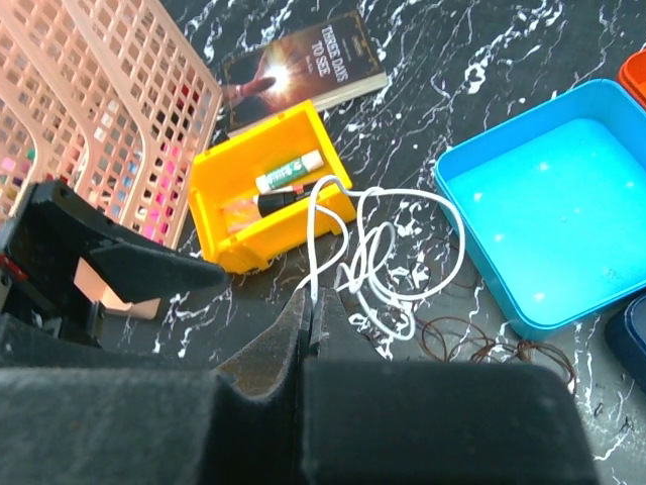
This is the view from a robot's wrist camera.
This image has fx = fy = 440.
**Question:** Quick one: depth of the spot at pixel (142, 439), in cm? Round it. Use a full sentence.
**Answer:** The camera sees the spot at pixel (142, 439) at a depth of 3 centimetres.

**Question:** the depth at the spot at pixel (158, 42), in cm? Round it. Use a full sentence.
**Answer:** Along the camera's viewing axis, the spot at pixel (158, 42) is 49 centimetres out.

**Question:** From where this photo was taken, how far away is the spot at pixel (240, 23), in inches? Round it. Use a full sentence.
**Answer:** The spot at pixel (240, 23) has a depth from the camera of 26 inches.

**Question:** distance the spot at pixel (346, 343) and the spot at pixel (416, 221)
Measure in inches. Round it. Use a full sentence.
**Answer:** The actual distance between the spot at pixel (346, 343) and the spot at pixel (416, 221) is close to 15 inches.

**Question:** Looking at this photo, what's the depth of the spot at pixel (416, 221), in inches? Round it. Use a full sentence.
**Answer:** From the viewpoint of this photo, the spot at pixel (416, 221) is 18 inches away.

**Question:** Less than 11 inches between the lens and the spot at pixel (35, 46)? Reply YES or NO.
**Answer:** NO

